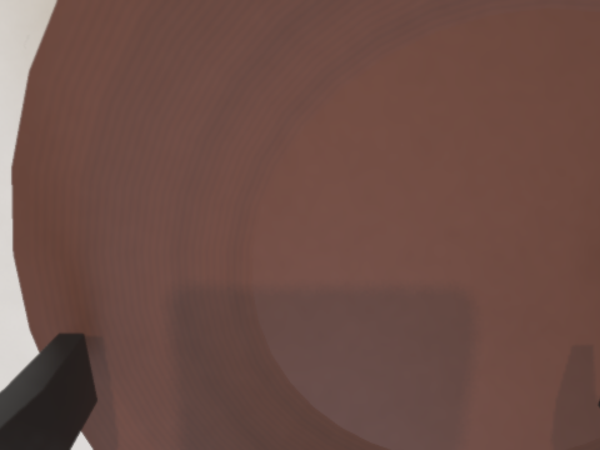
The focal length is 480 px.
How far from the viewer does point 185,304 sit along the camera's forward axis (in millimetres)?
109

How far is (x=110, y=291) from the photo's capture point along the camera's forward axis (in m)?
0.102

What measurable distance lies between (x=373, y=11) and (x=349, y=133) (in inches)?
0.90

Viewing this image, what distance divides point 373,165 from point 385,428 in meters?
0.074

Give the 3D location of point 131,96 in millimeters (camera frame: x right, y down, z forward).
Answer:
(-29, -22, 84)

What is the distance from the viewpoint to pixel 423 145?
0.097 metres

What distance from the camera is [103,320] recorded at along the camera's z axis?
10.4cm

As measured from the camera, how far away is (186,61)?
3.28 inches

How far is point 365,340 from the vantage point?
11.8 centimetres

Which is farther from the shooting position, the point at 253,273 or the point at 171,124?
the point at 253,273

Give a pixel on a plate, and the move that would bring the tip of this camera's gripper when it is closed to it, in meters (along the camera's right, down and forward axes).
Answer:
[366, 215], offset (0.004, -0.032, 0.005)

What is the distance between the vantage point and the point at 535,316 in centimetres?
11.2

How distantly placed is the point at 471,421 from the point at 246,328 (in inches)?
2.57

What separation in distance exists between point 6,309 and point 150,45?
8.3 centimetres

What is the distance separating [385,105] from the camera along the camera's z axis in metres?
0.094

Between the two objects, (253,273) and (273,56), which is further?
(253,273)

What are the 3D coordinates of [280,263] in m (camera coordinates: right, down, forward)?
(-0.004, 0.009, 0.110)
